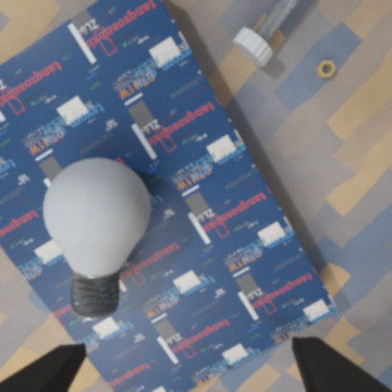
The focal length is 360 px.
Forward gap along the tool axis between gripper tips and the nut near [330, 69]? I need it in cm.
15.2 centimeters

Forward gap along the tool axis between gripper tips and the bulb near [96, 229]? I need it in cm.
6.4 centimeters

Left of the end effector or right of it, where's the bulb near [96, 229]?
left

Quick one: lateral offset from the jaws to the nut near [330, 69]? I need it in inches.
right by 3.2 inches

